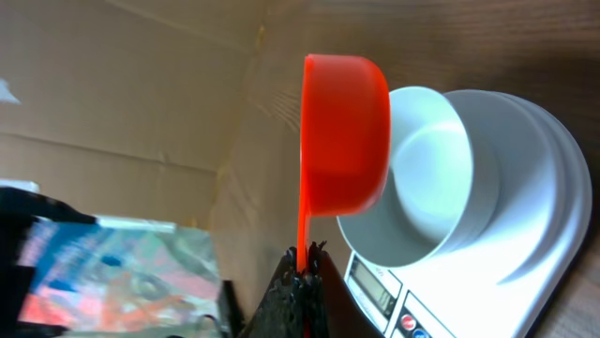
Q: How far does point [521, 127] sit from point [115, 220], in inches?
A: 40 in
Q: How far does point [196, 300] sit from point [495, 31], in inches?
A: 47 in
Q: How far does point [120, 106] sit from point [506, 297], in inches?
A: 36 in
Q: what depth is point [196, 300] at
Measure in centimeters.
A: 111 cm
